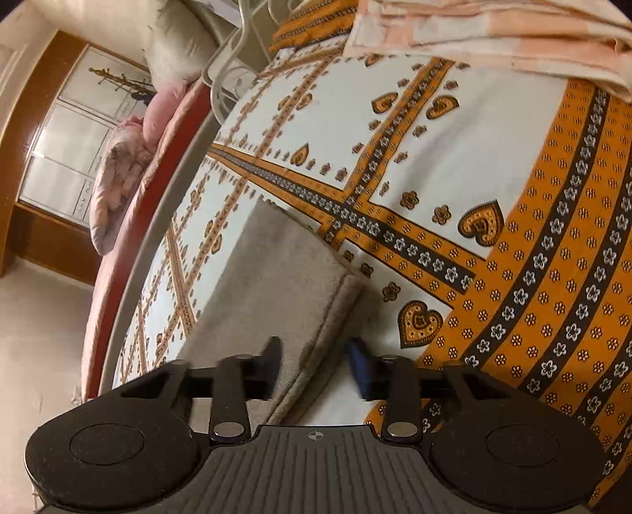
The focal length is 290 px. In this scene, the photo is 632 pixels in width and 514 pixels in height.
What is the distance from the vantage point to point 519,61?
0.14 m

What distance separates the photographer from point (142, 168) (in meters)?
1.12

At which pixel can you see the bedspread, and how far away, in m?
(454, 166), 0.165 m

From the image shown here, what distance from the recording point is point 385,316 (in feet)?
0.55

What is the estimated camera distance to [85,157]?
2.65 meters

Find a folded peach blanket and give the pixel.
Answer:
(493, 31)

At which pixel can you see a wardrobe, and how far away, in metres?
(79,150), 2.569 metres

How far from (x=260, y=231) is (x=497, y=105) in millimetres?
223

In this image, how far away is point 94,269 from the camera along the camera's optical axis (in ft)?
11.89

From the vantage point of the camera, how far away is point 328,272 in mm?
188

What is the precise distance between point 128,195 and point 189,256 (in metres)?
1.05

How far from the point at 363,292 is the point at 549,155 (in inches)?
5.72

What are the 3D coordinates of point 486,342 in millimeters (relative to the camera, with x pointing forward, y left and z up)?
(124, -83, -34)

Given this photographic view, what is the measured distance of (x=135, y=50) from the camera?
1949 mm

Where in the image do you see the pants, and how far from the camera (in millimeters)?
(284, 285), 216 millimeters

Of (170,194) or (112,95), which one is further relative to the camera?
(112,95)

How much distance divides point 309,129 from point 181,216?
38.7 centimetres

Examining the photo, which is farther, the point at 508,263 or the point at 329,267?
the point at 329,267

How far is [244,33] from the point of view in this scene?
0.54 m

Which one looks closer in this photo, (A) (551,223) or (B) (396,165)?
(A) (551,223)

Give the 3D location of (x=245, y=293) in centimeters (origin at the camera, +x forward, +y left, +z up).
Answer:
(25.4, 6.2, -1.7)
